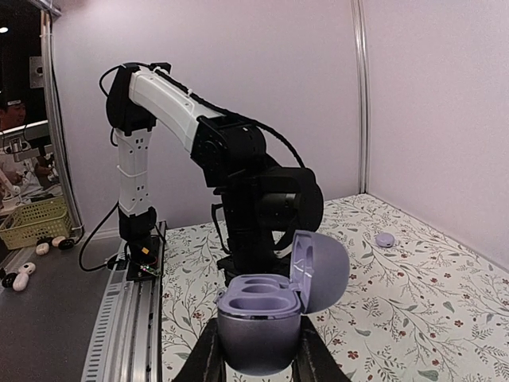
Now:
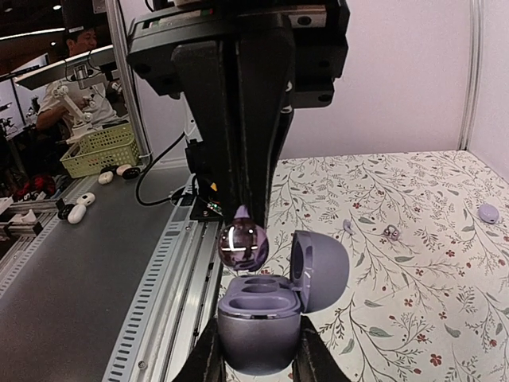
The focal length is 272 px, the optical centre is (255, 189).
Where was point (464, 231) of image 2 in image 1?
[364, 257]
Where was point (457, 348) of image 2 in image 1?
[370, 343]
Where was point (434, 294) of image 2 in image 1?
[342, 308]
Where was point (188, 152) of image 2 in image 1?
[123, 222]
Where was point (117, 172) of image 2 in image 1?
[52, 243]
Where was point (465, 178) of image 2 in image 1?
[363, 216]
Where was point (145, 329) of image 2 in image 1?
[104, 371]
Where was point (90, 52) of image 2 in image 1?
[25, 125]
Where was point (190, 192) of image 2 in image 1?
[123, 258]
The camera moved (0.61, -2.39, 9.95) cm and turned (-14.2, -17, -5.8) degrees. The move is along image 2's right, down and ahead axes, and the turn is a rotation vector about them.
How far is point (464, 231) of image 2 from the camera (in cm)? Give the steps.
Match in image 1: (364, 257)
Lens distortion: too large to triangulate
Depth ≈ 39.6 cm
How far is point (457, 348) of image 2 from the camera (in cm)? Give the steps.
Match in image 1: (370, 343)
Lens distortion: too large to triangulate
Depth ≈ 22.9 cm
